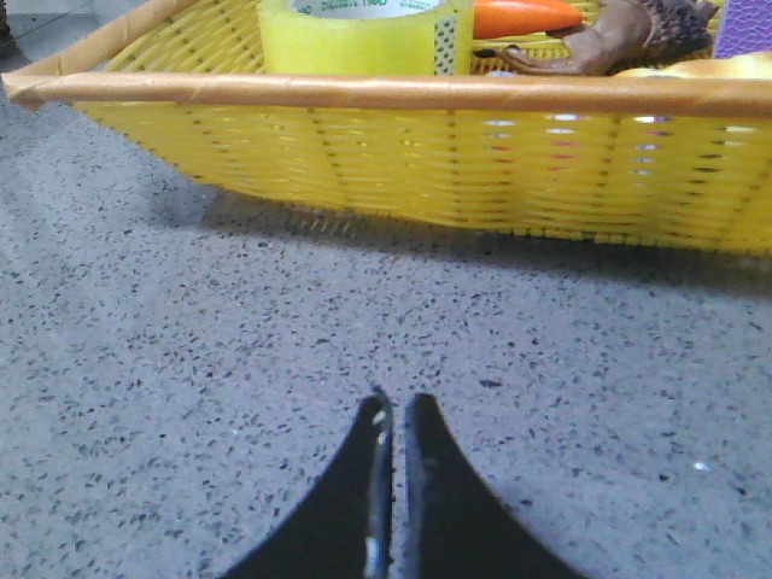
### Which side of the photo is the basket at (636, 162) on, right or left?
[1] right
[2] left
1

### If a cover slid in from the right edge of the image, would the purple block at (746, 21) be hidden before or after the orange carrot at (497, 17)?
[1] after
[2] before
2

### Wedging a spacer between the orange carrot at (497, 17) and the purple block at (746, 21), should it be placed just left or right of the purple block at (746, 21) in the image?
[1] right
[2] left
2

